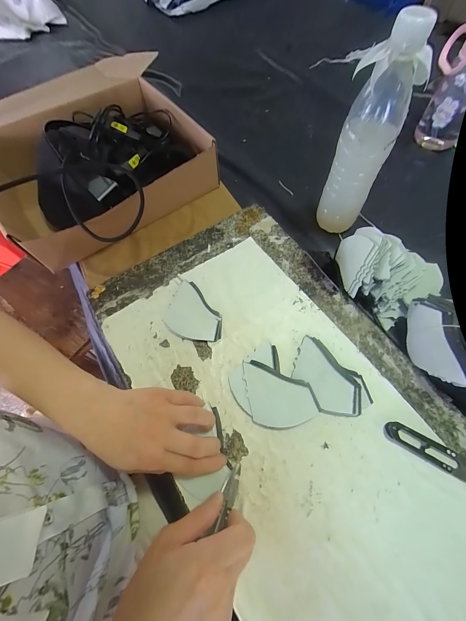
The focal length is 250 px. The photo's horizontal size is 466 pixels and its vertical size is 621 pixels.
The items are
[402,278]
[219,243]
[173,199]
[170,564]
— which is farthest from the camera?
[173,199]

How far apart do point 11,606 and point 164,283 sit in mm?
309

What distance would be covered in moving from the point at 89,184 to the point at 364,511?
56.1 cm

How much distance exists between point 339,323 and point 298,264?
10.3cm

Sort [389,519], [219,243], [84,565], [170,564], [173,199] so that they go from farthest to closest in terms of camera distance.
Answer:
[173,199], [219,243], [389,519], [84,565], [170,564]

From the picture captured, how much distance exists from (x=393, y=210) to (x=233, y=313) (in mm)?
495

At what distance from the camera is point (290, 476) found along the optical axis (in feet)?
0.850

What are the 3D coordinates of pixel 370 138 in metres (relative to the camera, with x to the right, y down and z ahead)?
(0.159, -0.198, 0.295)

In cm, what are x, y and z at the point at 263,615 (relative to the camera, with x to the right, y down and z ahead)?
(2.7, 26.7, 21.3)

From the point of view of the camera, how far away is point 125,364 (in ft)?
1.039

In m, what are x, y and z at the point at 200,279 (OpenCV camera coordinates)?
(-0.047, -0.045, 0.366)

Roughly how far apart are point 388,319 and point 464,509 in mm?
208

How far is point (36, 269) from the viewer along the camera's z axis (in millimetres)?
692

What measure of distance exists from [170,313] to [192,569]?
253mm

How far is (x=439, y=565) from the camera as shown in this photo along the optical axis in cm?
22.2

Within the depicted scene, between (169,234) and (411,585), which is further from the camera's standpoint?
(169,234)

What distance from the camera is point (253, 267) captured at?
36.9cm

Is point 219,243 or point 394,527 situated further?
point 219,243

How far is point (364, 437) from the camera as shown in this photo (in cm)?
27.1

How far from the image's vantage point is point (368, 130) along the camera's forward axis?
0.949ft

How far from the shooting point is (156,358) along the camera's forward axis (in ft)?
1.049

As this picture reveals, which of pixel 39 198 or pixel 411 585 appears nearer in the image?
pixel 411 585

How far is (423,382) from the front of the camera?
293mm
